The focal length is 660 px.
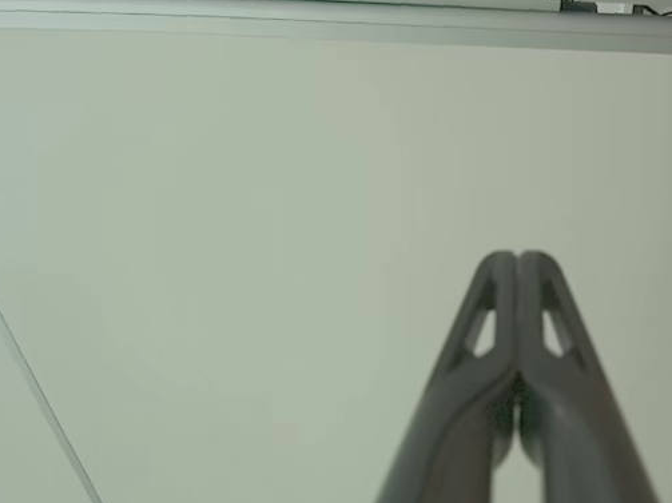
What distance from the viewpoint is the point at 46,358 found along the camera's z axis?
3.577ft

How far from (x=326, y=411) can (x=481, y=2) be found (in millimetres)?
654

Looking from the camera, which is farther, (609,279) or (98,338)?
(98,338)

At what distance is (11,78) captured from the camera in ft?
2.65

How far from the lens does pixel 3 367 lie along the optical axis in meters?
1.13

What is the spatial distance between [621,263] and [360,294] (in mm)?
337

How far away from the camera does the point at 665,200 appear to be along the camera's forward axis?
0.68 metres

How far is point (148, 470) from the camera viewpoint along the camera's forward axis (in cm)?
121.4

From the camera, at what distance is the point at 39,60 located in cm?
78.4

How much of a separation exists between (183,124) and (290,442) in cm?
54.3

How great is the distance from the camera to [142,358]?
3.414ft

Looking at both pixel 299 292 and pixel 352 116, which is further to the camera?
pixel 299 292

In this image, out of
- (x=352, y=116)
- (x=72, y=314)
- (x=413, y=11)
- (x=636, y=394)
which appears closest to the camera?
(x=413, y=11)

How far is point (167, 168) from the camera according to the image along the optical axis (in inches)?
32.55

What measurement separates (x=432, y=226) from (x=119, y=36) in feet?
1.24

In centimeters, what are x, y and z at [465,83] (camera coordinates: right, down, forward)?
(13.0, -17.4, 66.1)

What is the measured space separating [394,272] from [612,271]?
273 millimetres

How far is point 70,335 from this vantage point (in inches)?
41.14

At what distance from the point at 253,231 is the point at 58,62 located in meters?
0.27

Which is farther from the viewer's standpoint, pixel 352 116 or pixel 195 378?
pixel 195 378

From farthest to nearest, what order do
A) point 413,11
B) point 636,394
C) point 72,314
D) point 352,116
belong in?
point 72,314 → point 636,394 → point 352,116 → point 413,11

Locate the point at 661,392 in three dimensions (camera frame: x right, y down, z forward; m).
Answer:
(0.455, 0.205, 0.853)

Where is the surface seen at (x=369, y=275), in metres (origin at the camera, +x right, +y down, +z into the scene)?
(0.043, 0.029, 0.848)
